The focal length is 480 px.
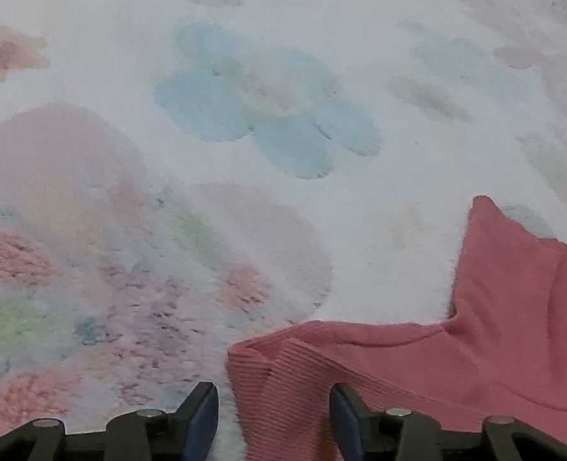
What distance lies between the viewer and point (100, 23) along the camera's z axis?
12.32 inches

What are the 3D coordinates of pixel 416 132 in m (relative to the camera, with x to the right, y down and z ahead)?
(0.100, -0.076, 0.344)

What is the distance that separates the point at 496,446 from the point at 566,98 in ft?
2.025

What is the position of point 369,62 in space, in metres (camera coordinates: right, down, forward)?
(0.075, -0.148, 0.393)

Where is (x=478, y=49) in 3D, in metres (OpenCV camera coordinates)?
(0.239, -0.228, 0.519)

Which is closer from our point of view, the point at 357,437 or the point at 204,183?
the point at 357,437

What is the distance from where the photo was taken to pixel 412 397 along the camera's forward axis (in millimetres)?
201

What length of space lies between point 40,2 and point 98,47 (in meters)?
0.091

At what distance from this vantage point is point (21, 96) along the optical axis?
23.7 centimetres

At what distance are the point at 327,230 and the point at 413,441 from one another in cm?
17.5

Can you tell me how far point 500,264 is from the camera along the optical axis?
0.272 metres

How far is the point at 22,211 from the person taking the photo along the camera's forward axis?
0.576 feet

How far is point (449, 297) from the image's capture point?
255 mm

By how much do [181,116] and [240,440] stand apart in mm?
190

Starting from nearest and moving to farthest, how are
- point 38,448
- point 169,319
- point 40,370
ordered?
point 38,448 < point 40,370 < point 169,319

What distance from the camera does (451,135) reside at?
35.9 cm

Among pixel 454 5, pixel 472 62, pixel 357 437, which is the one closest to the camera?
pixel 357 437

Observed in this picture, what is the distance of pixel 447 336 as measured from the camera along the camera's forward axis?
23.5 cm

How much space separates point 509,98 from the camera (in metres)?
0.455

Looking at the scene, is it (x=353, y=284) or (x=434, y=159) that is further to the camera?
(x=434, y=159)

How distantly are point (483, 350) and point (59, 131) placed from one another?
9.91 inches

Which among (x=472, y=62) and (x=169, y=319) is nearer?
(x=169, y=319)

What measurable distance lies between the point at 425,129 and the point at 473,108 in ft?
0.300
